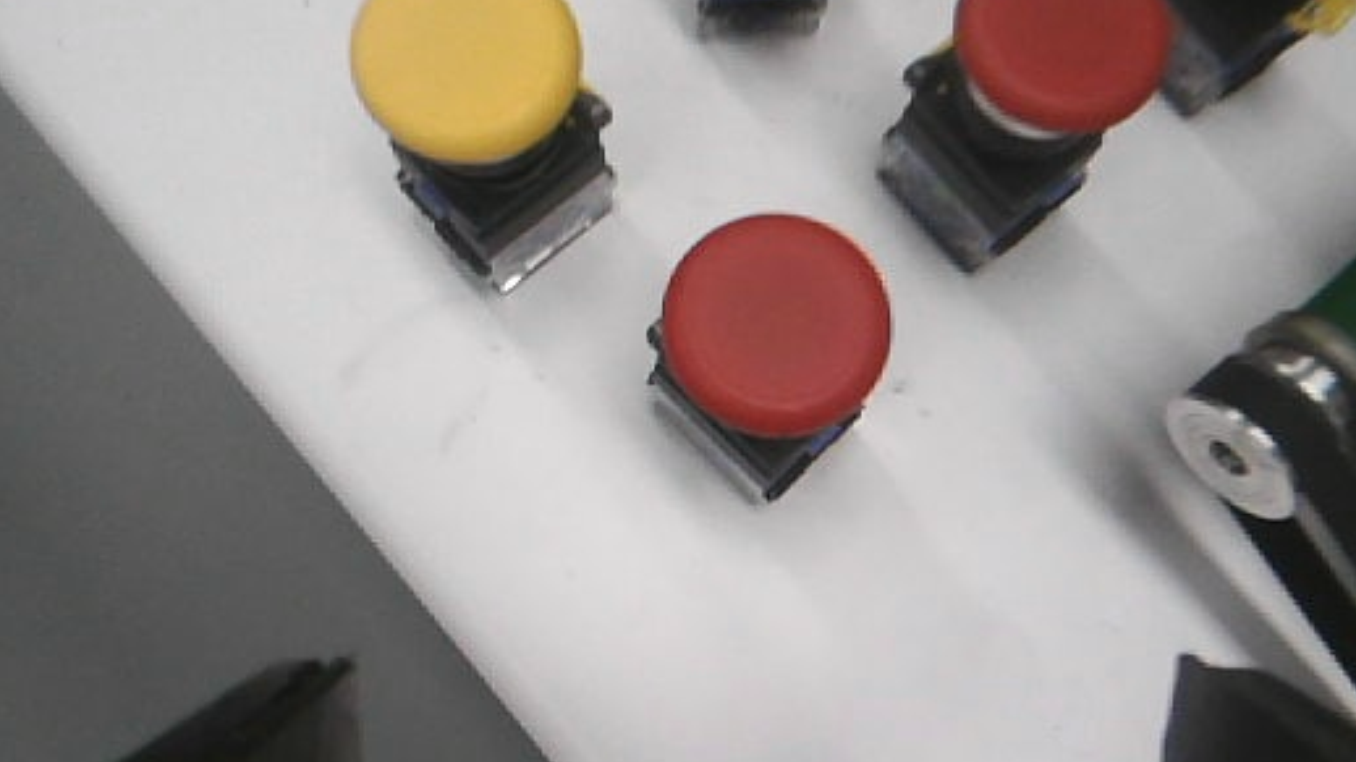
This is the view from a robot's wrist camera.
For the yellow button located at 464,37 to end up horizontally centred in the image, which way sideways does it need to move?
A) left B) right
B) right
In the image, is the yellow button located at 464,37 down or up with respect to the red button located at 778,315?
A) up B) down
A) up
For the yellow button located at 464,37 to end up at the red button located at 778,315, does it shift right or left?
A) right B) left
A) right
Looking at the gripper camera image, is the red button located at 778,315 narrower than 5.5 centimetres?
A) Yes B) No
A) Yes
